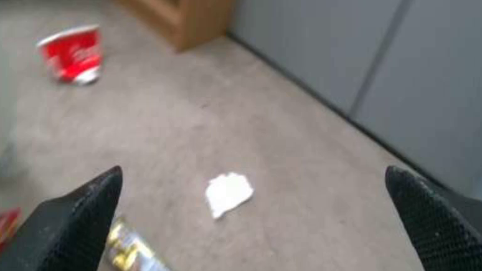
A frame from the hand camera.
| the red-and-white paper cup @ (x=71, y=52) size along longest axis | 13.6 cm. |
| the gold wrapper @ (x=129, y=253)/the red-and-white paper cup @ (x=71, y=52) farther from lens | The red-and-white paper cup. |
